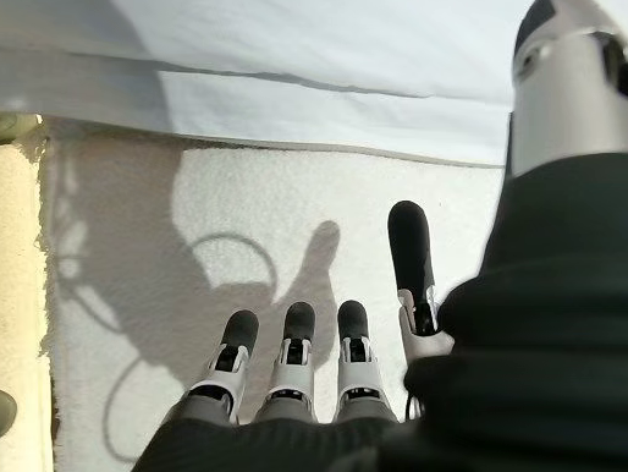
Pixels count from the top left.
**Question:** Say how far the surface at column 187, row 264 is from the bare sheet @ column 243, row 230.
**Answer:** Measured point to point, the surface at column 187, row 264 and the bare sheet @ column 243, row 230 are 0.047 m apart.

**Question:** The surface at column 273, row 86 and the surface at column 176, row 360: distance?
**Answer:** From the surface at column 273, row 86 to the surface at column 176, row 360 it is 0.199 m.

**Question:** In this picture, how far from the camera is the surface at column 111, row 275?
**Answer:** The range from the camera to the surface at column 111, row 275 is 0.267 m.

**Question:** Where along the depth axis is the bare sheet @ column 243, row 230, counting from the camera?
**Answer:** Along the camera's viewing axis, the bare sheet @ column 243, row 230 is 0.261 m out.

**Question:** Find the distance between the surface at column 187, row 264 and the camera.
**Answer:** In camera coordinates, the surface at column 187, row 264 has a depth of 0.266 m.

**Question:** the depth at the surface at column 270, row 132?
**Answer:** As far as I can tell, the surface at column 270, row 132 is 0.250 m from the camera.

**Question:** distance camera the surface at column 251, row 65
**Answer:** The range from the camera to the surface at column 251, row 65 is 0.242 m.

